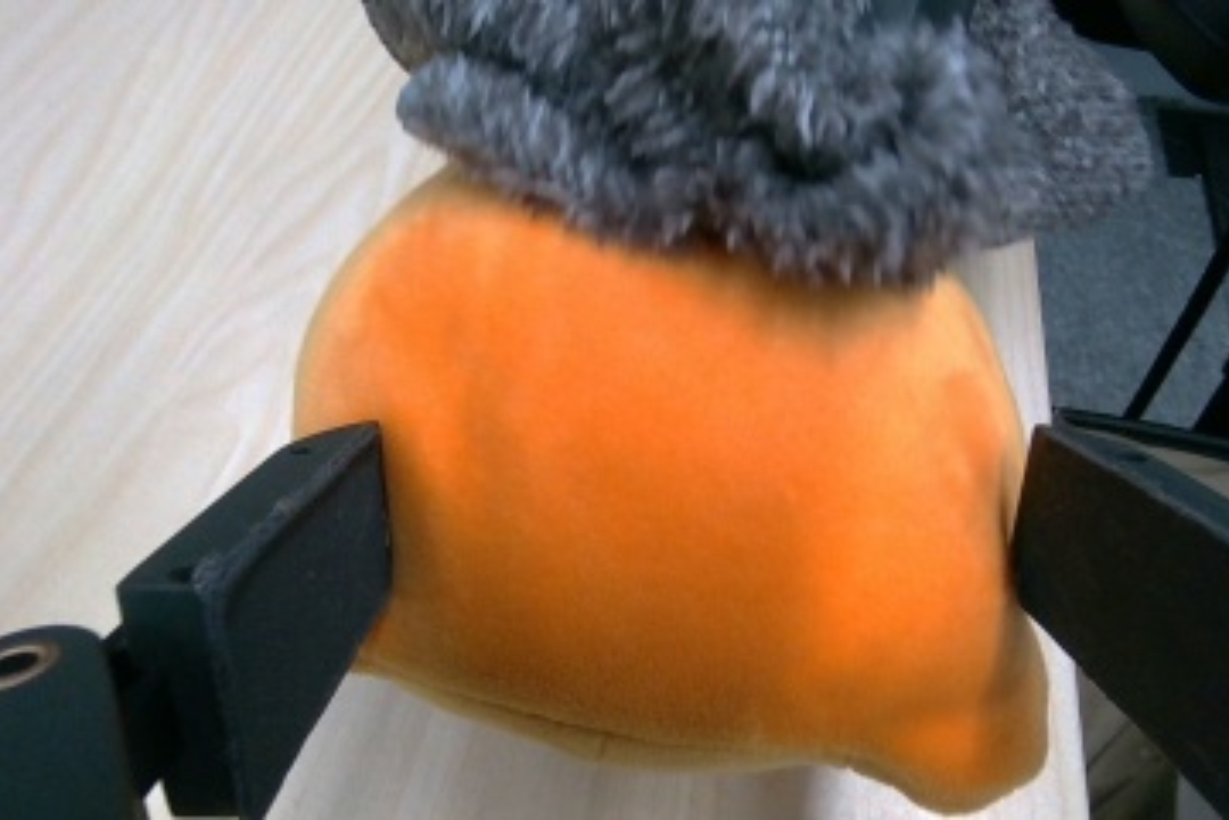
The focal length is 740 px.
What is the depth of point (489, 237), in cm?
8.5
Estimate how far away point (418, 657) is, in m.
0.096
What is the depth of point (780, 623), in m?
0.085
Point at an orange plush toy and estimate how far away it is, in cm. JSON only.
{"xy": [646, 333], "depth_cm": 8.1}
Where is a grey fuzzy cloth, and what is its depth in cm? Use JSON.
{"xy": [838, 134], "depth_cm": 7.3}
